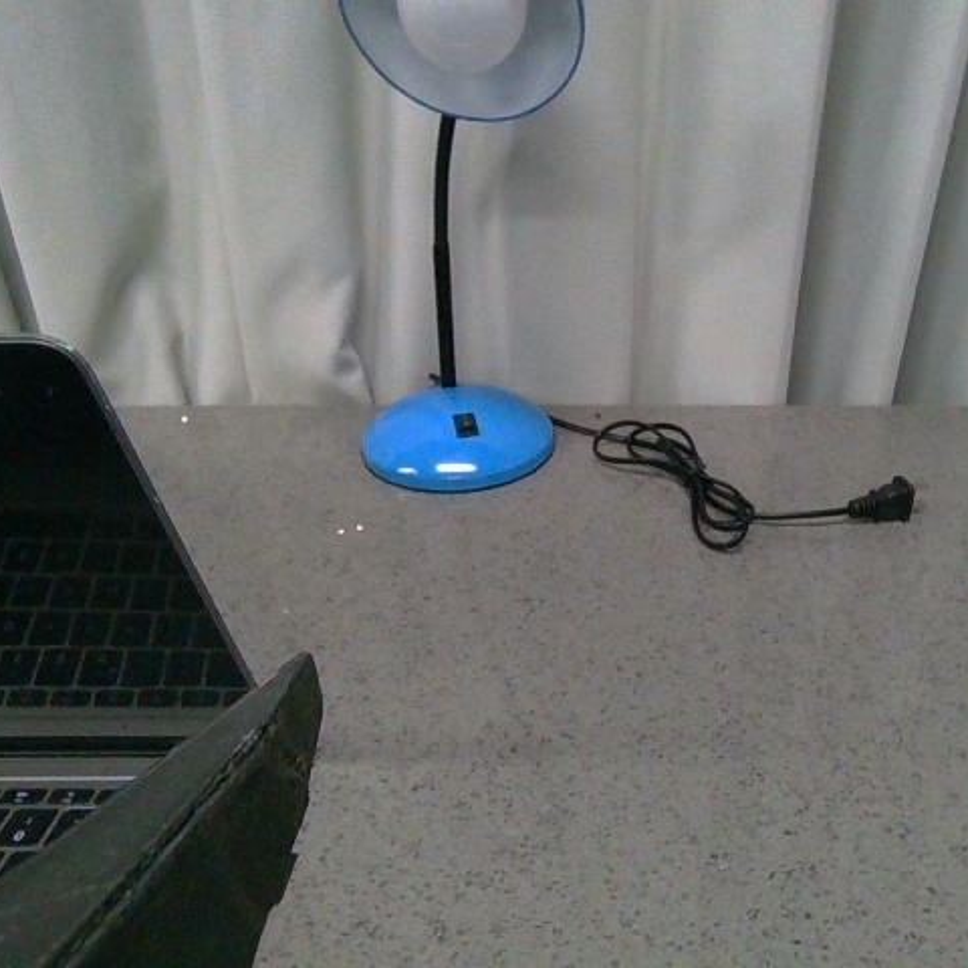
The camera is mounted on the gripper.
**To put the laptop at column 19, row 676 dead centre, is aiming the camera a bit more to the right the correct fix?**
no

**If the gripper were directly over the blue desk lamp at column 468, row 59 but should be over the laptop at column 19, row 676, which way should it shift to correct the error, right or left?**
left

